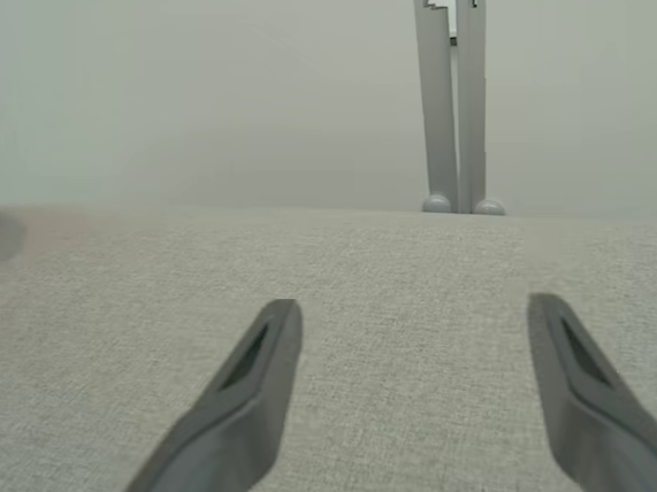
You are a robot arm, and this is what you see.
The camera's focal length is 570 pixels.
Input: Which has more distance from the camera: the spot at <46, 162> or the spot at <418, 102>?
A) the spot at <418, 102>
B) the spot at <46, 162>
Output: B
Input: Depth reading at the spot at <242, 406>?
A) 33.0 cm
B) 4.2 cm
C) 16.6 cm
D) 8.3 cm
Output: D
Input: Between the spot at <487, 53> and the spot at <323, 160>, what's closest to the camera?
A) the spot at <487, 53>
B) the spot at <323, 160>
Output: A
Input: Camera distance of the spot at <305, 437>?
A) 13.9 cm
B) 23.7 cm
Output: B
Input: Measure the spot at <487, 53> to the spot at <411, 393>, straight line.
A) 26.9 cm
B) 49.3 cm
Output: B
